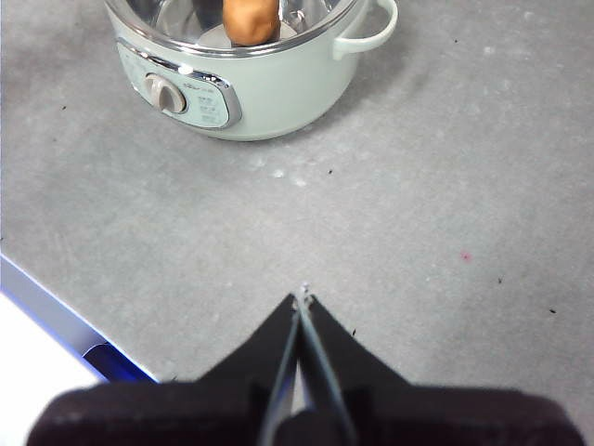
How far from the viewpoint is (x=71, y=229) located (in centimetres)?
40.7

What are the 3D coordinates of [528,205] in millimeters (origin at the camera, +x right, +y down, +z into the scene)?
(228, -16, 428)

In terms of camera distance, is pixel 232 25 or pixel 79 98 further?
pixel 79 98

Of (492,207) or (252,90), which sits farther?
(492,207)

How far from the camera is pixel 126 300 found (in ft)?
1.254

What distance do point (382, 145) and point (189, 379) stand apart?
29.9 cm

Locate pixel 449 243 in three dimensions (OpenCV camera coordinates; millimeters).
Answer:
(142, 22, 411)

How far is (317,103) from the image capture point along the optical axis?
413 millimetres

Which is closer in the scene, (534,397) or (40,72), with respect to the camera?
(534,397)

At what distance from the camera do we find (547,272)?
1.319 feet

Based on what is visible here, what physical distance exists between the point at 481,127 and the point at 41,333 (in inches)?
18.92

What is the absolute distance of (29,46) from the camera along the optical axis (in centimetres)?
49.1

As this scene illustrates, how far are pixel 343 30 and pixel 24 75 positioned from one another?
1.215 feet

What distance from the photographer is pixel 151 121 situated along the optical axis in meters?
0.457

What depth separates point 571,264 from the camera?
0.406m

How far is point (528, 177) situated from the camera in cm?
44.1

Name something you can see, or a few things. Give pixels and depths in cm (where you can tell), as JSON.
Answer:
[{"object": "blue strip", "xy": [55, 307]}, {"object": "pot", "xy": [251, 93], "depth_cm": 36.0}, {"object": "lid", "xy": [306, 21]}, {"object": "orange-brown potato", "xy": [251, 19], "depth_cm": 39.2}]

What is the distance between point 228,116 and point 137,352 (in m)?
0.222
